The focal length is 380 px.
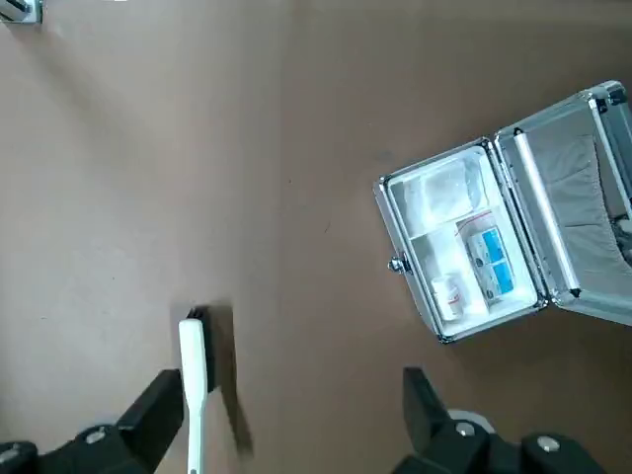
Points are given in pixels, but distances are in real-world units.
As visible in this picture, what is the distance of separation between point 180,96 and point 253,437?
60.5 cm

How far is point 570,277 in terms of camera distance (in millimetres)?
508

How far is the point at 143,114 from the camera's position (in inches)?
25.34

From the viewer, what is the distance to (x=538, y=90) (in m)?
0.615

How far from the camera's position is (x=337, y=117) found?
631 millimetres

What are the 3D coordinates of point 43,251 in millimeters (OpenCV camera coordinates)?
(-480, 22, 665)

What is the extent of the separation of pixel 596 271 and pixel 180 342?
0.631 meters

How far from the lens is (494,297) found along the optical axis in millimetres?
548

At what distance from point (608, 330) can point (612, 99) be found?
17.99 inches

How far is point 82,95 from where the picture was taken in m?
0.646

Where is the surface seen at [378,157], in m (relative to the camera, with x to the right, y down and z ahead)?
(0.102, -0.134, 0.632)

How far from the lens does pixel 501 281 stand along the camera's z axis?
54.8cm

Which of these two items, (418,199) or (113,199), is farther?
(113,199)

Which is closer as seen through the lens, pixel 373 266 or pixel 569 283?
pixel 569 283

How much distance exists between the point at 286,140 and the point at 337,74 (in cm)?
13.6

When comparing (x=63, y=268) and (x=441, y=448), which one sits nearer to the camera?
(x=441, y=448)

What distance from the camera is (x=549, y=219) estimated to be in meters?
0.500
